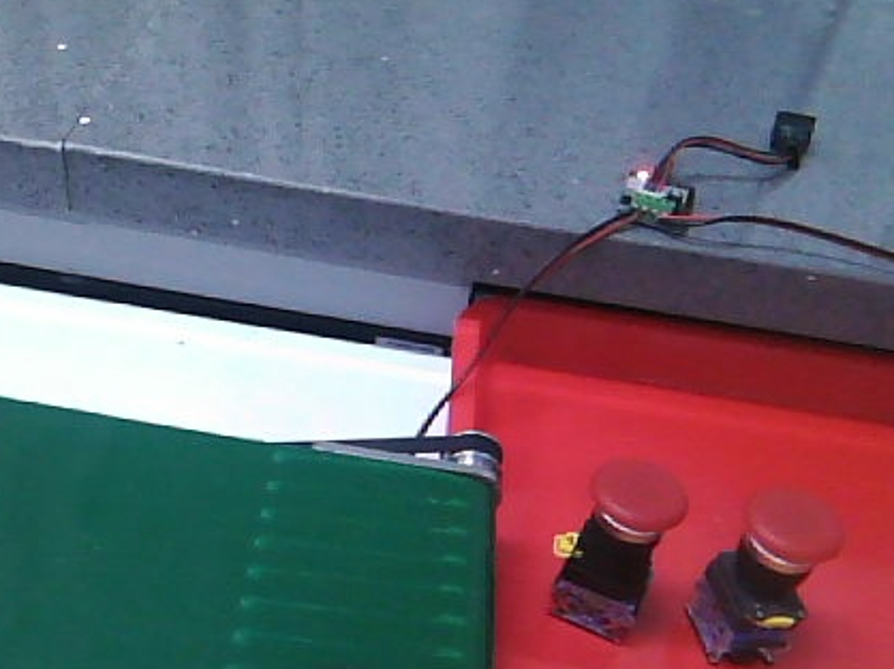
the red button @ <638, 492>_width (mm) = 36
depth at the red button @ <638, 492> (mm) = 417
